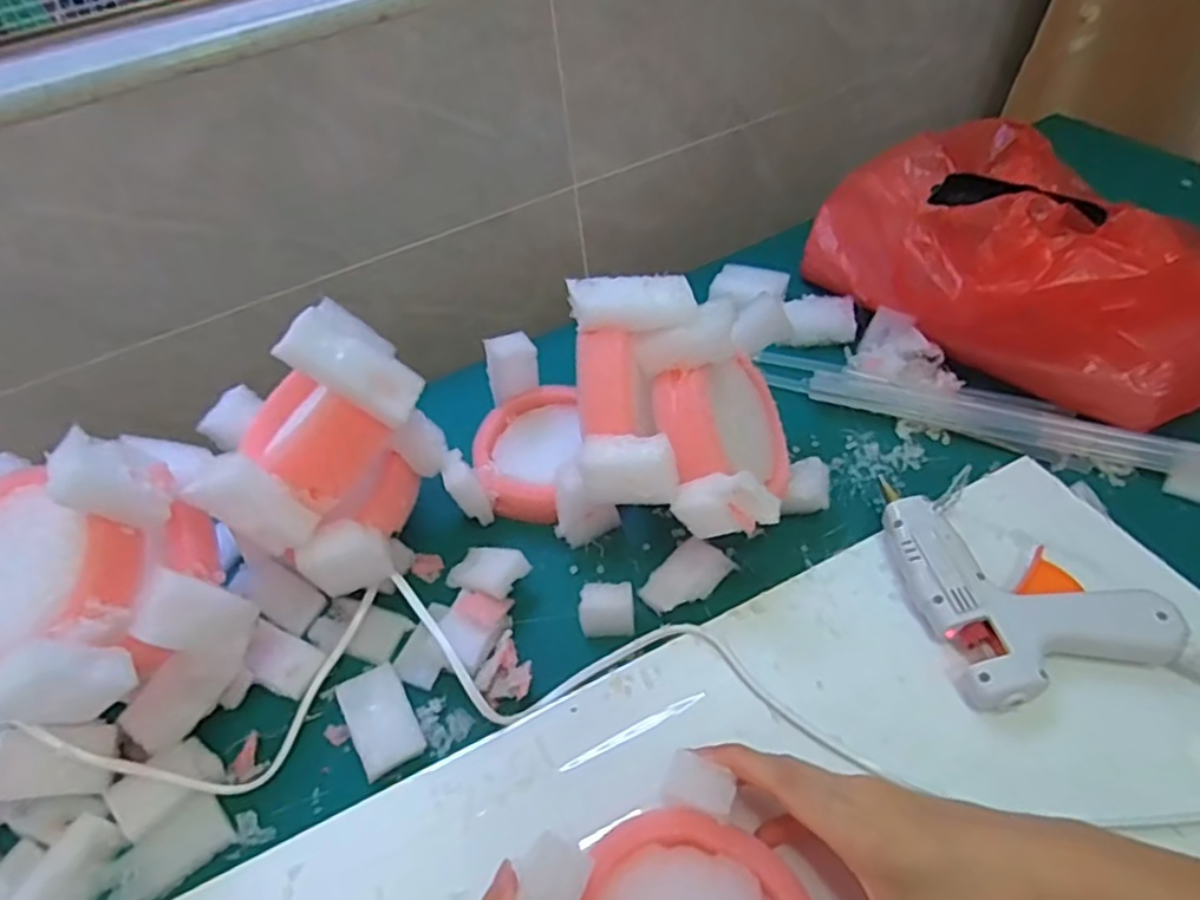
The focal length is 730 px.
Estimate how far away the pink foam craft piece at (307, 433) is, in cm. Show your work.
Endpoints: (391, 344), (263, 550)
Physical span ≈ 13.3 cm
Apparent span = sqrt((391 - 263)^2 + (550 - 344)^2) = 243 px
Depth = focal length * physical span / apparent span = 730 * 13.3 / 243 = 40.0 cm
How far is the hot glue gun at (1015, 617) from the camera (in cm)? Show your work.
Endpoints: (882, 529), (1183, 652)
Physical span ≈ 17.7 cm
Apparent span = sqrt((1183 - 882)^2 + (652 - 529)^2) = 325 px
Depth = focal length * physical span / apparent span = 730 * 17.7 / 325 = 39.8 cm
